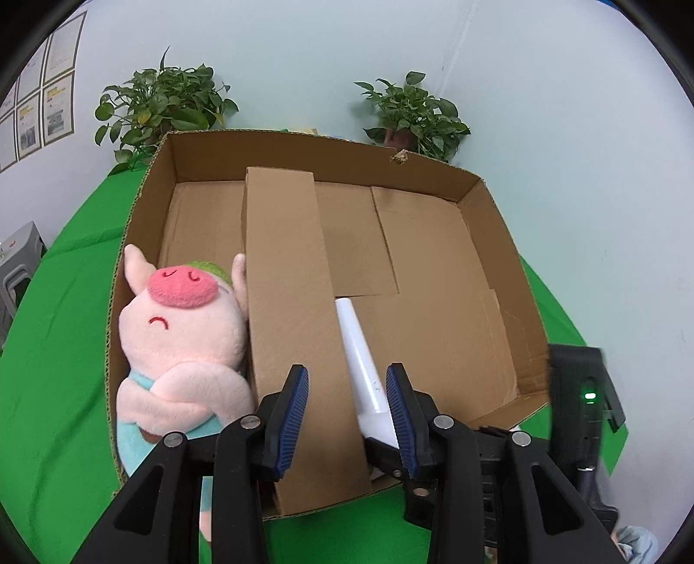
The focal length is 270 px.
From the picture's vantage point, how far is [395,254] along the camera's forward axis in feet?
1.125

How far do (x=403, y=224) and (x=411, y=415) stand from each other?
32.9cm

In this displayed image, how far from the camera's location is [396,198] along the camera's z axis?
0.384 metres

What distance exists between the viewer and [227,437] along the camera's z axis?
0.066 meters

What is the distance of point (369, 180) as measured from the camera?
0.363 meters

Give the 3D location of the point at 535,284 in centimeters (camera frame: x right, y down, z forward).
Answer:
(52.0, -4.4, 60.0)

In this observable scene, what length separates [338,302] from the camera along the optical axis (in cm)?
25.7

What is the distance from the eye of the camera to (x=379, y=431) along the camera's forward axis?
0.589 ft

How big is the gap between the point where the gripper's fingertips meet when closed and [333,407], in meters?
0.052

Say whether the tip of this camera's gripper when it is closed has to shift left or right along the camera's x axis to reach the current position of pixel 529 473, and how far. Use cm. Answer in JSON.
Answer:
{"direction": "right", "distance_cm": 4.8}

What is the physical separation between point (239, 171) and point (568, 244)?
0.796m

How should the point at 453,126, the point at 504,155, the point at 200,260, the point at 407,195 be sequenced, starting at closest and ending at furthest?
the point at 200,260 < the point at 407,195 < the point at 504,155 < the point at 453,126

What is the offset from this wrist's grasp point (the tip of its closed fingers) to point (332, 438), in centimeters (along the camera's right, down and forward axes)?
(-0.9, 5.5, 2.7)

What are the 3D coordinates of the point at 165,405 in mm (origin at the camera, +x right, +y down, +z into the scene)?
(-99, 58, 114)

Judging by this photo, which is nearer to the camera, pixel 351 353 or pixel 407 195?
pixel 351 353

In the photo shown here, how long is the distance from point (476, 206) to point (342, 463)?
424 millimetres

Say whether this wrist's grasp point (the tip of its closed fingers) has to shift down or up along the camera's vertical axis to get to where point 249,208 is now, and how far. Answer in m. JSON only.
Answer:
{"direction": "up", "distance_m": 0.109}

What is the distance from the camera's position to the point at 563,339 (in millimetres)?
465

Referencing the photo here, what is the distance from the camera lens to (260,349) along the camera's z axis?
162 mm

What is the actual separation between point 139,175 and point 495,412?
3.074 feet

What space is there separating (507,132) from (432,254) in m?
0.731

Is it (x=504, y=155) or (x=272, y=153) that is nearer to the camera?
(x=272, y=153)

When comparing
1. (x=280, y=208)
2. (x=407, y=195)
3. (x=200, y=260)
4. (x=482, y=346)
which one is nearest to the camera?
(x=280, y=208)

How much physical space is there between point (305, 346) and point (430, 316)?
7.87 inches

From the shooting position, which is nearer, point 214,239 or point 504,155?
point 214,239

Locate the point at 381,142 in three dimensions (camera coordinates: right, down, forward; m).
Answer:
(0.165, -0.734, 1.081)

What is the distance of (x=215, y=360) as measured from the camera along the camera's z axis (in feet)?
0.468
